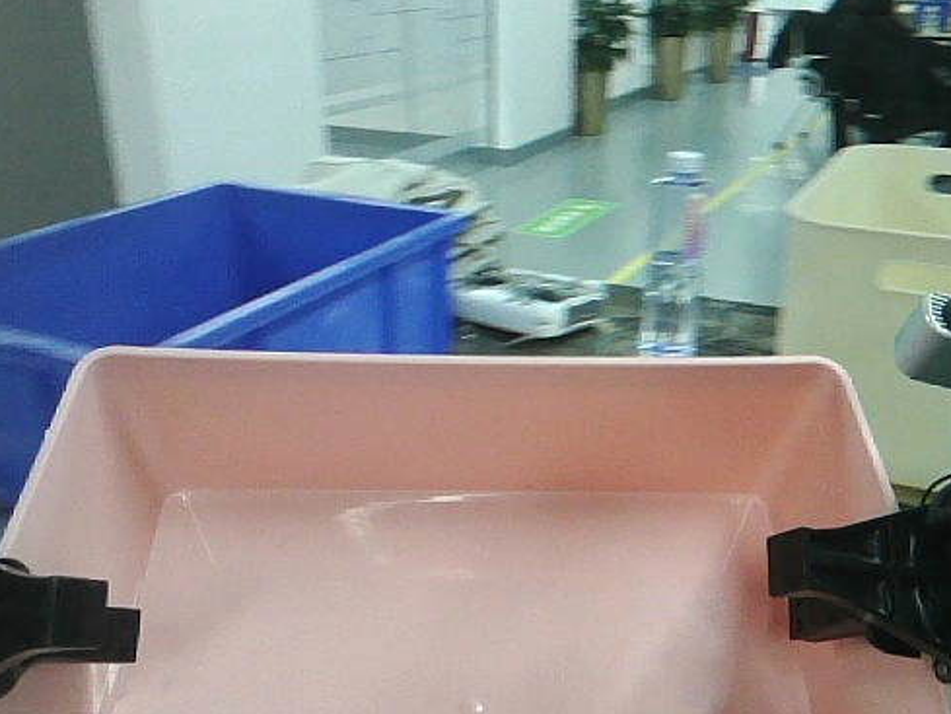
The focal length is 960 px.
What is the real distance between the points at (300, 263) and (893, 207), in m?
0.711
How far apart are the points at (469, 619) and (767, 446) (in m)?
0.162
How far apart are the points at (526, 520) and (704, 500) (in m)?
0.091
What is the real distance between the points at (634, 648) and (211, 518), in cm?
21.2
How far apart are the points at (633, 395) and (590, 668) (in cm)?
12.3
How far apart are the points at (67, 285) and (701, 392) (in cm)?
81.1
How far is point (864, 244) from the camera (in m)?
0.783
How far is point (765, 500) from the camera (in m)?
0.481
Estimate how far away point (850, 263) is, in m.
0.793
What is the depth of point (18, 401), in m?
0.822
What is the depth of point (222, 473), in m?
0.459
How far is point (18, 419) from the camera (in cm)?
83.2
